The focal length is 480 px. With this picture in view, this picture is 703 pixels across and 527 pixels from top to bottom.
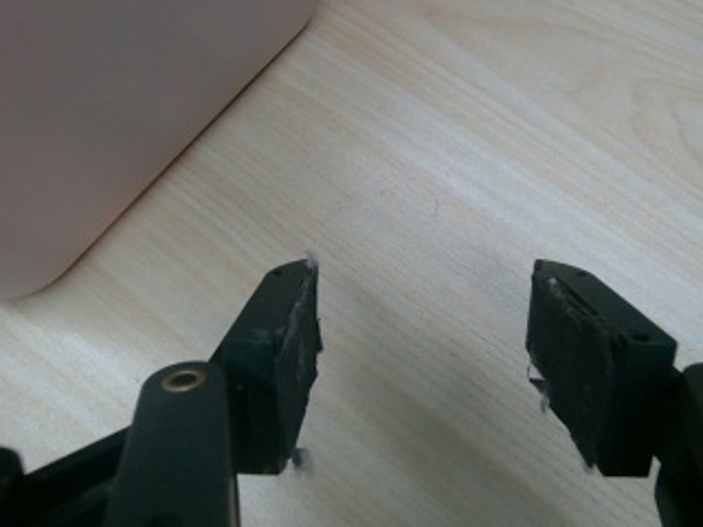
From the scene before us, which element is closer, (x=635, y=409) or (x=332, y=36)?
(x=635, y=409)

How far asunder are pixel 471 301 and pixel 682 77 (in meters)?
0.11

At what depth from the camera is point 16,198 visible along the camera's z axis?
0.370 feet

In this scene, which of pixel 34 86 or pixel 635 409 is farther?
pixel 34 86

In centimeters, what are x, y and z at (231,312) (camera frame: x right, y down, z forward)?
(-3.3, 1.4, 13.3)

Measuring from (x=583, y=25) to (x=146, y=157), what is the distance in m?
0.15

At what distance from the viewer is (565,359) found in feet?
0.27

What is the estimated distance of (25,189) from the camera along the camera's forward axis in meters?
0.11

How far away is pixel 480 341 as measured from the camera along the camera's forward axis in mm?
126

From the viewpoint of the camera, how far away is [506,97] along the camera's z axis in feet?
0.49

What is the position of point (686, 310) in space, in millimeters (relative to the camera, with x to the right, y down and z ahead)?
(92, 13, 124)

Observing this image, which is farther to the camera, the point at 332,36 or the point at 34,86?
the point at 332,36

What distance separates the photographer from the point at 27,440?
126 millimetres

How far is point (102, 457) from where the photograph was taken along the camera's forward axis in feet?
0.21

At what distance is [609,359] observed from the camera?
0.07 metres

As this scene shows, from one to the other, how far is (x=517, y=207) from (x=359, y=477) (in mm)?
86

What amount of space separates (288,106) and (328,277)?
6.0cm
